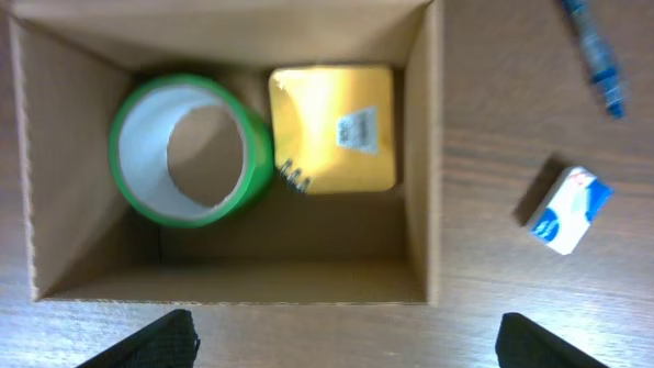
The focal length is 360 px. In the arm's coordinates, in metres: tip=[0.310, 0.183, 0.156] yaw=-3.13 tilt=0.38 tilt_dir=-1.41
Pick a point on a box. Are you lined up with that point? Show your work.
Box: at (335, 248)
Going straight down, the gripper lands at: (361, 233)
Offset right in the image ≈ -0.019 m
Offset up in the image ≈ -0.012 m
Image right, in the arm's axes = (cos(yaw), sin(yaw)) = (cos(-3.13), sin(-3.13)) = (-1.000, -0.012)
Image up, in the arm's axes = (-sin(yaw), cos(yaw)) = (0.012, -1.000)
Move = offset right × image right + offset up × image up = -0.019 × (-1.000, -0.012) + (-0.012) × (0.012, -1.000) = (0.019, 0.012) m
Target = tip + move = (0.310, 0.183) + (0.019, 0.012) = (0.329, 0.195) m
Distance to move = √(0.019² + 0.012²) = 0.022 m
Lined up (within 0.02 m)? 0.022 ≥ 0.02, so no
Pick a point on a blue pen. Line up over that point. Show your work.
Blue pen: at (596, 49)
Going straight down, the gripper lands at: (361, 233)
Offset right in the image ≈ 0.157 m
Offset up in the image ≈ 0.128 m
Image right, in the arm's axes = (cos(yaw), sin(yaw)) = (cos(-3.13), sin(-3.13)) = (-1.000, -0.012)
Image up, in the arm's axes = (-sin(yaw), cos(yaw)) = (0.012, -1.000)
Move = offset right × image right + offset up × image up = 0.157 × (-1.000, -0.012) + 0.128 × (0.012, -1.000) = (-0.155, -0.130) m
Target = tip + move = (0.310, 0.183) + (-0.155, -0.130) = (0.155, 0.053) m
Distance to move = √((-0.155)² + (-0.130)²) = 0.202 m
Lined up before moving (within 0.02 m)? 0.202 ≥ 0.02, so no
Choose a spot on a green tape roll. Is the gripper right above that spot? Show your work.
Green tape roll: at (177, 93)
Going straight down, the gripper lands at: (361, 233)
Offset right in the image ≈ -0.115 m
Offset up in the image ≈ 0.091 m
Image right, in the arm's axes = (cos(yaw), sin(yaw)) = (cos(-3.13), sin(-3.13)) = (-1.000, -0.012)
Image up, in the arm's axes = (-sin(yaw), cos(yaw)) = (0.012, -1.000)
Move = offset right × image right + offset up × image up = -0.115 × (-1.000, -0.012) + 0.091 × (0.012, -1.000) = (0.116, -0.090) m
Target = tip + move = (0.310, 0.183) + (0.116, -0.090) = (0.426, 0.093) m
Distance to move = √(0.116² + (-0.090)²) = 0.147 m
Lined up (within 0.02 m)? 0.147 ≥ 0.02, so no
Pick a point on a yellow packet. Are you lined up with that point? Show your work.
Yellow packet: at (330, 99)
Going straight down, the gripper lands at: (361, 233)
Offset right in the image ≈ -0.020 m
Offset up in the image ≈ 0.090 m
Image right, in the arm's axes = (cos(yaw), sin(yaw)) = (cos(-3.13), sin(-3.13)) = (-1.000, -0.012)
Image up, in the arm's axes = (-sin(yaw), cos(yaw)) = (0.012, -1.000)
Move = offset right × image right + offset up × image up = -0.020 × (-1.000, -0.012) + 0.090 × (0.012, -1.000) = (0.021, -0.090) m
Target = tip + move = (0.310, 0.183) + (0.021, -0.090) = (0.331, 0.093) m
Distance to move = √(0.021² + (-0.090)²) = 0.092 m
Lined up (within 0.02 m)? 0.092 ≥ 0.02, so no
